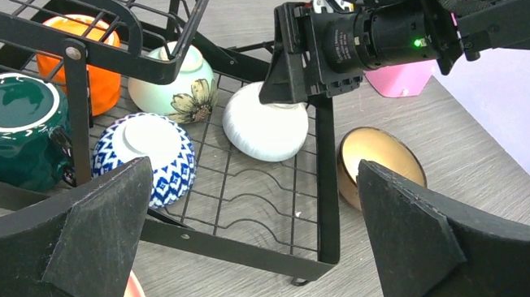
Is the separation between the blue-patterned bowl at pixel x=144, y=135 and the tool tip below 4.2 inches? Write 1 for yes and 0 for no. 0
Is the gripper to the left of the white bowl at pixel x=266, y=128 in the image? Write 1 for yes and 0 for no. 1
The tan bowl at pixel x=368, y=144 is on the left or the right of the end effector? right
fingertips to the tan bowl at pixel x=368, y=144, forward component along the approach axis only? 8.6 inches
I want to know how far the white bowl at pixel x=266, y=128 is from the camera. 16.9 inches
